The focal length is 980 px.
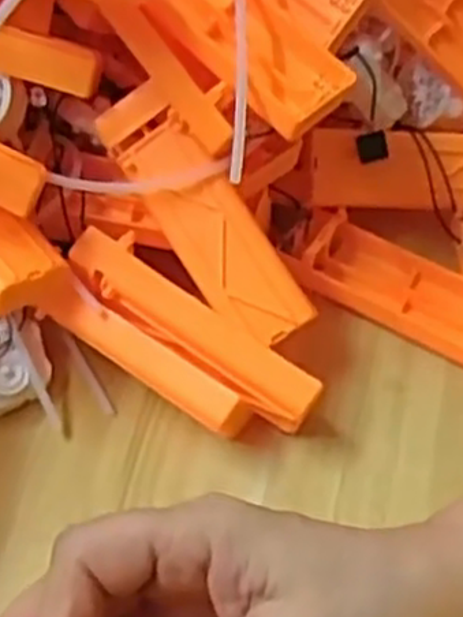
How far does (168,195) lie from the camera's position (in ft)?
1.22

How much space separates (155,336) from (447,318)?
125 mm

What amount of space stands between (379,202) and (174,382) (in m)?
0.13

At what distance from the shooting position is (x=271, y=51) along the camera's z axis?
364 millimetres

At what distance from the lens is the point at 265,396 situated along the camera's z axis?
14.36 inches

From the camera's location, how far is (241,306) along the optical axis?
369mm

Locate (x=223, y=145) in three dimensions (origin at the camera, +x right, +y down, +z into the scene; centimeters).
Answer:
(-0.3, -5.9, 36.2)

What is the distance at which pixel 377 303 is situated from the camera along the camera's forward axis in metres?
0.41

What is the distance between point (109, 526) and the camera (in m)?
0.27

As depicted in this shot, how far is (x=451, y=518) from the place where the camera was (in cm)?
28.1

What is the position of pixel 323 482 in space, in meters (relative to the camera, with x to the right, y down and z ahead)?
(0.035, 0.066, 0.371)

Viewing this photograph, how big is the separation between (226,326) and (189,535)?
0.393 feet

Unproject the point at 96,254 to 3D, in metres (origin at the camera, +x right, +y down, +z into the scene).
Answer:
(-0.052, -0.020, 0.375)

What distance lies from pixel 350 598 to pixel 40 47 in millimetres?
233

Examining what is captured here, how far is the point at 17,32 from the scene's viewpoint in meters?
0.37

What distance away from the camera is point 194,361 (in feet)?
1.20

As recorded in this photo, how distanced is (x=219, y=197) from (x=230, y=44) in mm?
54
